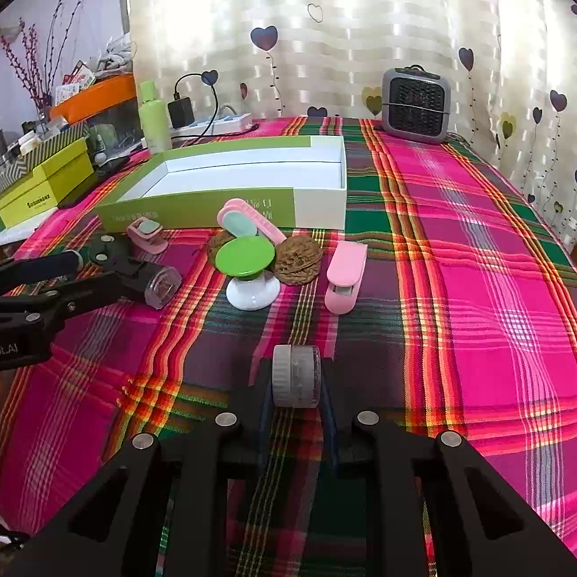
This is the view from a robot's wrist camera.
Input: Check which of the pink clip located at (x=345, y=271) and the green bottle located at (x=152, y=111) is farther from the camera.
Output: green bottle
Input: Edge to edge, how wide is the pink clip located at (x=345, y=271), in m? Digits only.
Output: 0.018
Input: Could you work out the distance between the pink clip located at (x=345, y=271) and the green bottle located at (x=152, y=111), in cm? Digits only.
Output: 46.2
